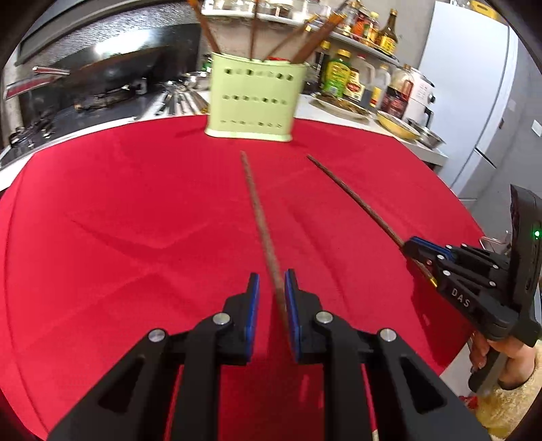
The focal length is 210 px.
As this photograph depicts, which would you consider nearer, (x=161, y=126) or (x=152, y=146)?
(x=152, y=146)

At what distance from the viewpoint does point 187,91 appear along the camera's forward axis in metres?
0.51

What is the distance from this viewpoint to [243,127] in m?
0.30

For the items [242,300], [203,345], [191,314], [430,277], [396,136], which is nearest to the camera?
[203,345]

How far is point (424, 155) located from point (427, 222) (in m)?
0.60

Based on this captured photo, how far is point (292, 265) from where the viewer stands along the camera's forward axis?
0.553 ft

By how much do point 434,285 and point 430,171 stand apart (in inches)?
15.71

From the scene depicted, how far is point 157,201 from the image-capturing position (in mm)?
189

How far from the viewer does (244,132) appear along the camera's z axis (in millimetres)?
303

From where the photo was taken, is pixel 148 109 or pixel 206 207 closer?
pixel 206 207

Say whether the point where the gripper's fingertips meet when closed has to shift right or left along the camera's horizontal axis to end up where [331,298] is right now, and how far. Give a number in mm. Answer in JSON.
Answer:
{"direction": "right", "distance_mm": 48}

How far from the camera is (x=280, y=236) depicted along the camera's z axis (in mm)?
187

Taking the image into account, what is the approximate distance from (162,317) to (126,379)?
8.4cm

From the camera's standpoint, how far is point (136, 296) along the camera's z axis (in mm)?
125

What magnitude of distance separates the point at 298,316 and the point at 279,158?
241mm

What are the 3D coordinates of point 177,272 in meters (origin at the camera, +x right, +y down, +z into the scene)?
(-0.071, 0.034, 0.145)

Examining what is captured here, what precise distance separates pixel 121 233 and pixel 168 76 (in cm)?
74.0

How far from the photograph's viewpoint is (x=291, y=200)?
22.3 centimetres

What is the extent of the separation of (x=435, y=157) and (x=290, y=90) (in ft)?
2.60

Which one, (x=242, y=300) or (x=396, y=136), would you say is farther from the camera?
(x=396, y=136)

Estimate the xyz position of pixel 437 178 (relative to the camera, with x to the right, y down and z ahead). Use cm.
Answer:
(42.7, -12.7, 39.6)

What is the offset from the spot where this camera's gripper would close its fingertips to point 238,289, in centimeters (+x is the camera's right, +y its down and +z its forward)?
(-2.3, 1.0, 1.6)

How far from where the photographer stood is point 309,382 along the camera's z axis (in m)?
0.11

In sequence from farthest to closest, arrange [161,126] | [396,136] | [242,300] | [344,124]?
[396,136], [344,124], [161,126], [242,300]

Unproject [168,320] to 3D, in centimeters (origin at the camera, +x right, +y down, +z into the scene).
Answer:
(-7.0, 6.2, 12.0)

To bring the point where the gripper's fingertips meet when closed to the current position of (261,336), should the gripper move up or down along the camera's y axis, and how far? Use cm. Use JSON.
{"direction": "down", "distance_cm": 3.7}

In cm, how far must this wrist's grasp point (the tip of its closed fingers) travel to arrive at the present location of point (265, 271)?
3.1
